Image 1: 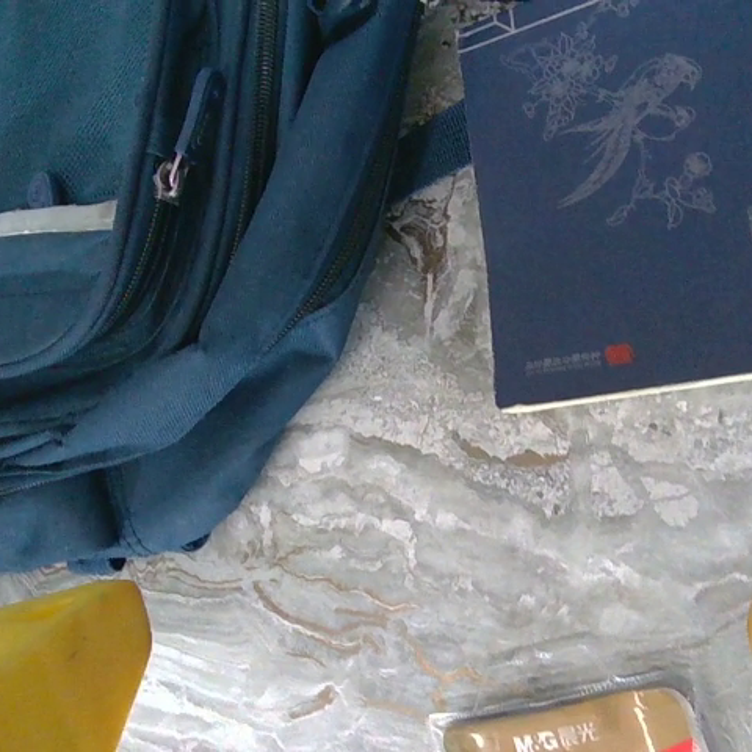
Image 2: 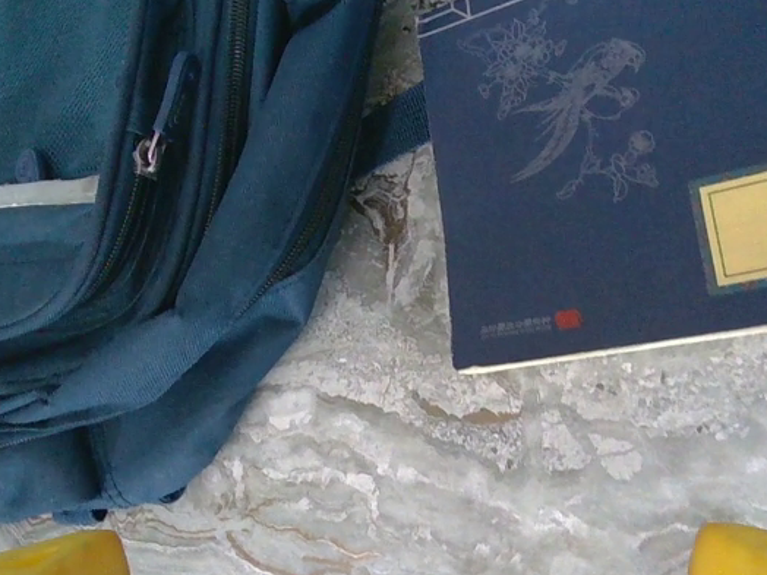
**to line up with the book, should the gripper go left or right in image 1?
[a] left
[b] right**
b

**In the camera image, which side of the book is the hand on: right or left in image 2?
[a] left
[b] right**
a

